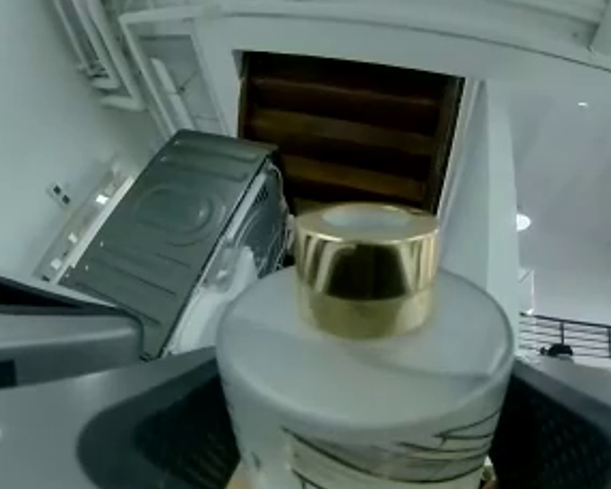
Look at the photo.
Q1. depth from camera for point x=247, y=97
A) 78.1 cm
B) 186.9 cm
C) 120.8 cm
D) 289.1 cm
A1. B

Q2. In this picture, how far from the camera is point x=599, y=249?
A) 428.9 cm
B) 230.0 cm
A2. A

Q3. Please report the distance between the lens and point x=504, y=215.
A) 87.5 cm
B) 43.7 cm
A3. A

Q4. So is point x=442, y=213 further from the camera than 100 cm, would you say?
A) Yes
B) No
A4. A

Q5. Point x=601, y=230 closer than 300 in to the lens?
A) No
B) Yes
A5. B

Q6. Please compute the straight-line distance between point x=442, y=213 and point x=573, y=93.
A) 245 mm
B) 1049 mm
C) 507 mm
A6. B

